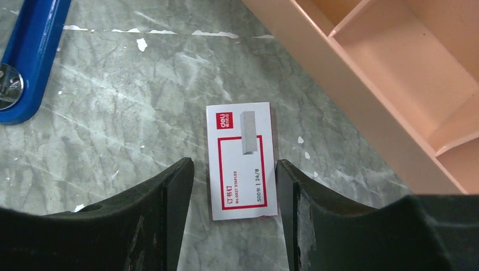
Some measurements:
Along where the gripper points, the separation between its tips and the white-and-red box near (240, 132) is 0.6 inches.
